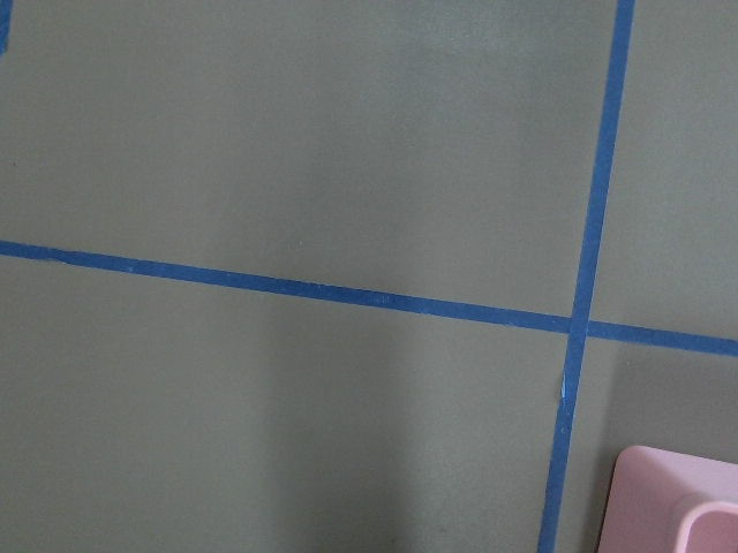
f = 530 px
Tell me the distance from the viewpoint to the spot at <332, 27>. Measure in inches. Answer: 13.2 in
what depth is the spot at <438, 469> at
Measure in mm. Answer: 334 mm
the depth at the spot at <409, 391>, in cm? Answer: 33.5 cm
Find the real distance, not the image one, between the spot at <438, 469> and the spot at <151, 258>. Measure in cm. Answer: 23.0 cm
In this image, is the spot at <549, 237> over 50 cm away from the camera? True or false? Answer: false
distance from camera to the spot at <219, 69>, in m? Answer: 0.343 m
